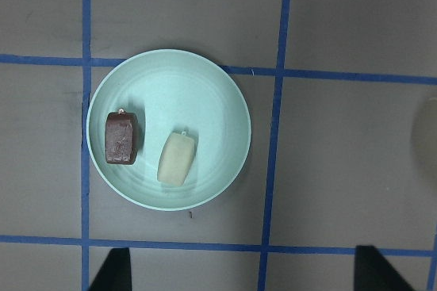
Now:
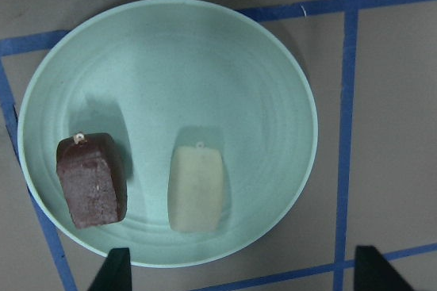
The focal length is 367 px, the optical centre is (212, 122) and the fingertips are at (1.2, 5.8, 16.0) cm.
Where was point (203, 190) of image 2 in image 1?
[179, 154]
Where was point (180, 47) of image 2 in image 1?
[183, 78]
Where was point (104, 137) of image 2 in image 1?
[133, 115]
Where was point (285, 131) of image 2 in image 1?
[234, 137]
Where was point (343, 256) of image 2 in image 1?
[268, 241]
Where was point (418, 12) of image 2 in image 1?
[315, 84]
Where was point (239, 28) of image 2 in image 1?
[215, 72]
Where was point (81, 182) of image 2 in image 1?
[116, 133]
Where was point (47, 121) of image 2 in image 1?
[105, 103]
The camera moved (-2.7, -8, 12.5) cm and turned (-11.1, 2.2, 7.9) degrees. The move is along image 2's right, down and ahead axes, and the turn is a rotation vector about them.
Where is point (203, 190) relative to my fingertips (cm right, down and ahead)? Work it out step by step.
In image 1: (179, 154)
Lens distortion: small
Without the rotation = (179, 154) rotated by (11.1, -2.2, -7.9) degrees = (165, 88)
Parallax in y = 88 − 190 = -102 px
Pixels from centre = 88 − 122 = -34 px
Depth = (focal length × move down − pixels from centre × move ahead) ÷ parallax = (367 × (-8) − (-34) × 12.5) ÷ (-102) = (-2936 − (-425)) ÷ (-102) = -2511 ÷ (-102) = 24.6 cm
Right of the camera = (x − centre x) × depth ÷ focal length = (203 − 212) × 24.6 ÷ 367 = -0.6 cm
Down from the camera = (y − centre y) × depth ÷ focal length = (190 − 122) × 24.6 ÷ 367 = 4.6 cm
From the fingertips = (right, down, depth) − fingertips = (-0.6, 4.6, 24.6) − (1.2, 5.8, 16.0) = (-1.8, -1.2, 8.6) cm
If I closed now, would that point be between the fingertips? no
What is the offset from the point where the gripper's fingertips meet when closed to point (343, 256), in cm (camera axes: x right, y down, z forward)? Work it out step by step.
In image 1: (268, 241)
Lens distortion: small
Without the rotation = (268, 241) rotated by (11.1, -2.2, -7.9) degrees = (262, 159)
Parallax in y = 159 − 256 = -97 px
Pixels from centre = 159 − 122 = 37 px
Depth = (focal length × move down − pixels from centre × move ahead) ÷ parallax = (367 × (-8) − 37 × 12.5) ÷ (-97) = (-2936 − 462.5) ÷ (-97) = -3398.5 ÷ (-97) = 35.0 cm
Right of the camera = (x − centre x) × depth ÷ focal length = (343 − 212) × 35.0 ÷ 367 = 12.5 cm
Down from the camera = (y − centre y) × depth ÷ focal length = (256 − 122) × 35.0 ÷ 367 = 12.8 cm
From the fingertips = (right, down, depth) − fingertips = (12.5, 12.8, 35.0) − (1.2, 5.8, 16.0) = (11.3, 7.0, 19.0) cm
If I closed now, would that point be between the fingertips? no
